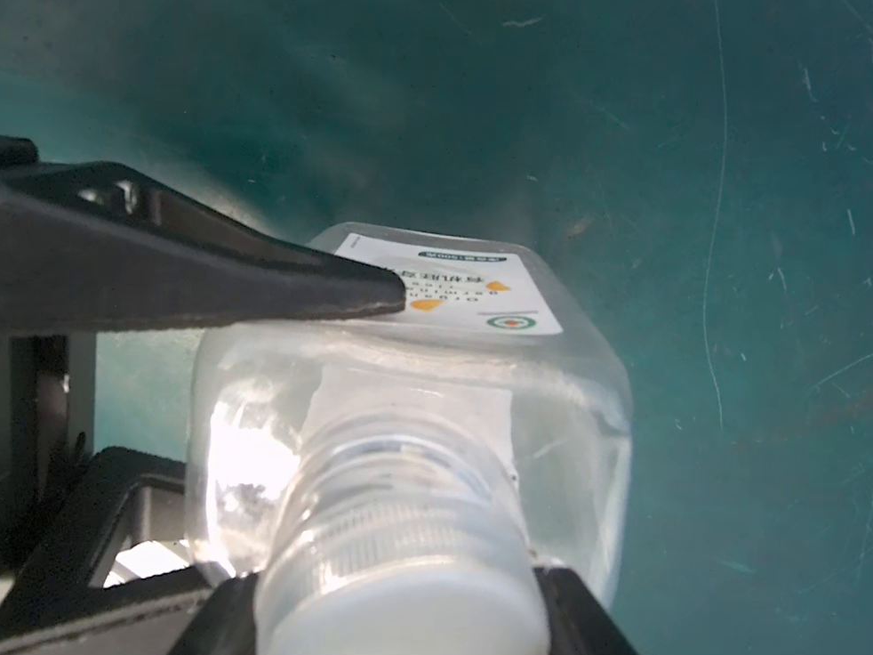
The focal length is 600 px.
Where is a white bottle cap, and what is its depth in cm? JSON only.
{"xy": [403, 622], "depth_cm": 7.7}
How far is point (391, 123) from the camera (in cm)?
23.1
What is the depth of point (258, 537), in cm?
10.6
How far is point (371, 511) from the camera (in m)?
0.082
